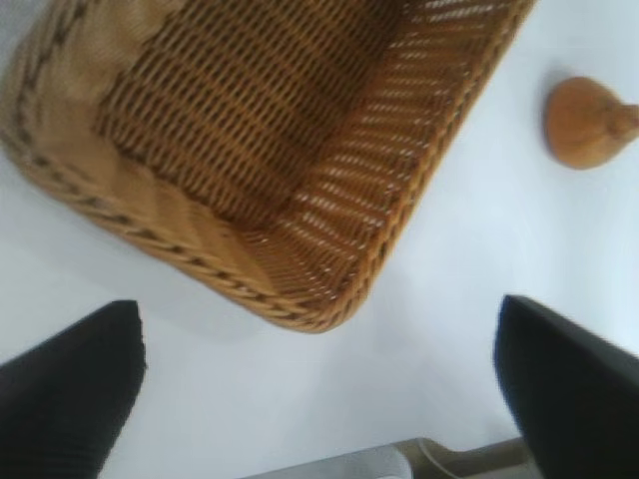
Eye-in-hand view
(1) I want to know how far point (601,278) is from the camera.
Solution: Around 21.5 inches.
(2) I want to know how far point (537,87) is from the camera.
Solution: Around 18.1 inches.
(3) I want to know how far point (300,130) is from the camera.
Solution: Around 13.1 inches.
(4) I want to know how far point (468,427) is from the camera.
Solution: Around 18.6 inches.
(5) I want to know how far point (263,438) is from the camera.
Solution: Around 13.9 inches.
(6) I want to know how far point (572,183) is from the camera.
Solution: Around 19.8 inches.
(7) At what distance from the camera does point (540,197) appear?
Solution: Around 19.0 inches.
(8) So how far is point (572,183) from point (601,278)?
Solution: Somewhere around 4.7 inches.
